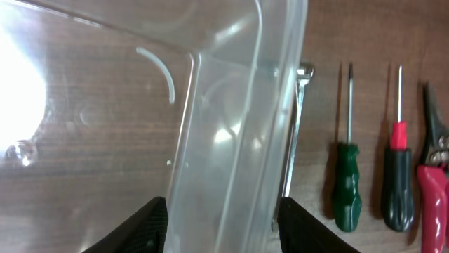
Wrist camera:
The off-center distance of the screwdriver at pixel (x=346, y=201) from the gripper centerline is 97 millimeters right.
Looking down the gripper's axis, the fingertips are behind the screwdriver at pixel (x=346, y=201) by 65 millimeters.
For the fingertips to be even with the pliers at pixel (x=432, y=168), the arm must advance 101 millimeters.
